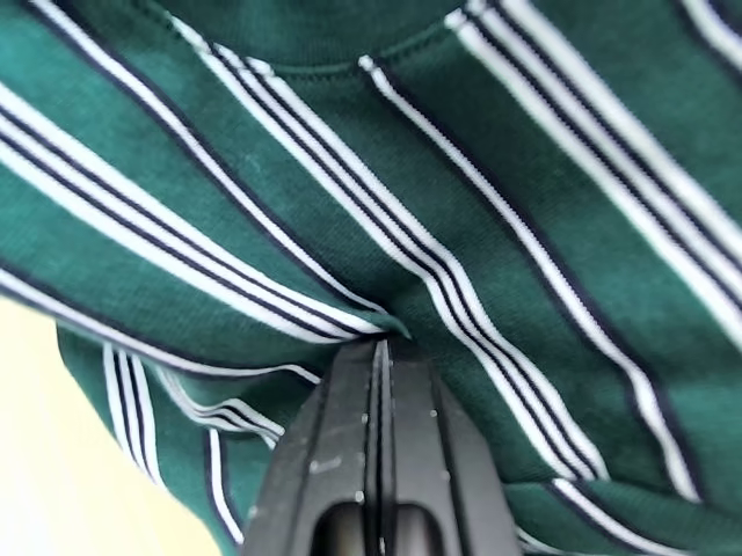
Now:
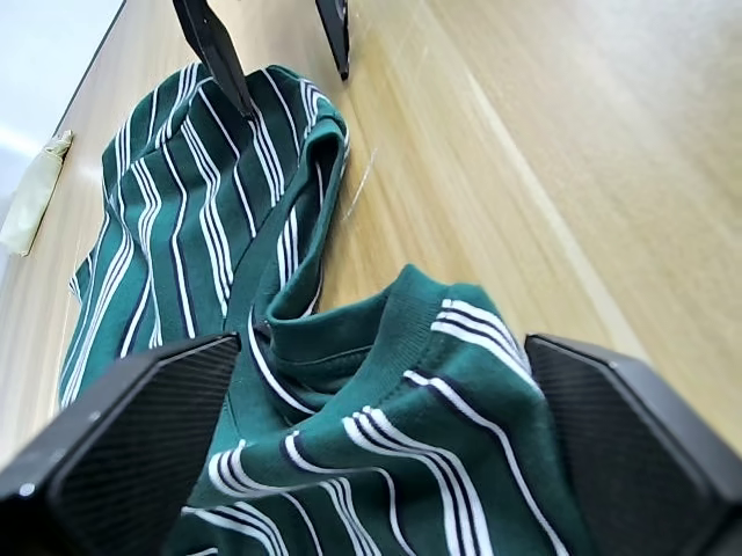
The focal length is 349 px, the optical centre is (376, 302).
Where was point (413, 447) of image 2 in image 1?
moved
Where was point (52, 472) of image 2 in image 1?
on the gripper
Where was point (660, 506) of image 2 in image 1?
on the gripper
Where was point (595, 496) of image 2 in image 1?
on the gripper
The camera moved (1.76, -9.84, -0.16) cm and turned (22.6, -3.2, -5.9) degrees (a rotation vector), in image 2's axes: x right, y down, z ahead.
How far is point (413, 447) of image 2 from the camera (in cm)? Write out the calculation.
Same point in image 1: it moved, so can't triangulate
Depth ~ 8.8 cm
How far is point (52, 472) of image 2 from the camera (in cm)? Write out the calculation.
Same point in image 1: it moves with the camera, so can't triangulate
Depth ~ 4.3 cm
